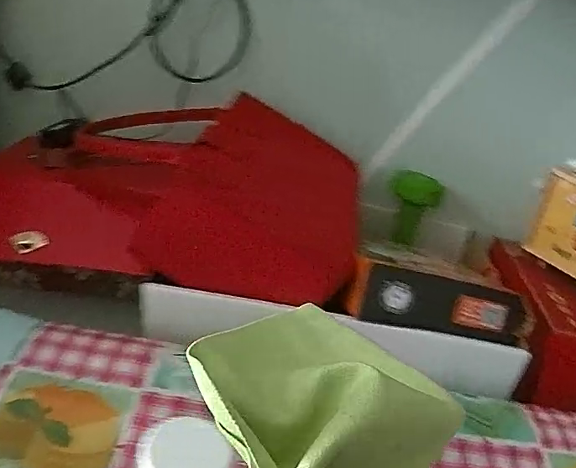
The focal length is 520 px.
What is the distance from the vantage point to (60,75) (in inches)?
28.32

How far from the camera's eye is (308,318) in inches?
6.29

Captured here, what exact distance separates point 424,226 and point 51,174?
1.765ft

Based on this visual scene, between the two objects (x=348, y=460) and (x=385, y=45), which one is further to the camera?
(x=385, y=45)

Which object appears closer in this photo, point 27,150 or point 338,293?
point 338,293

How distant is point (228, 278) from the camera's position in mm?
505

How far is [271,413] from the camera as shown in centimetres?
12.9

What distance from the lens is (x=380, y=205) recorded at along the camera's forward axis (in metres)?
0.781

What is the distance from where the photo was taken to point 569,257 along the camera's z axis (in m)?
0.654

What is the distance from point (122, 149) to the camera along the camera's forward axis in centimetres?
52.3

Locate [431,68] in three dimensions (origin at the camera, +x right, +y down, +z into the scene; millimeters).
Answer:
(199, -245, 694)

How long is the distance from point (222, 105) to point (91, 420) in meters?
0.499

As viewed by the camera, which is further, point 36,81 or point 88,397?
point 36,81

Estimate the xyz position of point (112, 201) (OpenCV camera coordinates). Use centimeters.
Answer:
(-19.9, -4.4, 57.3)

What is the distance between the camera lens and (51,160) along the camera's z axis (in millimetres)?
638

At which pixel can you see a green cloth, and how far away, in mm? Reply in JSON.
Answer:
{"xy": [324, 411], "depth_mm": 131}

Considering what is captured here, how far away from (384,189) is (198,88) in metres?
0.311

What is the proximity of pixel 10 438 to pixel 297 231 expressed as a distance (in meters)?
0.326
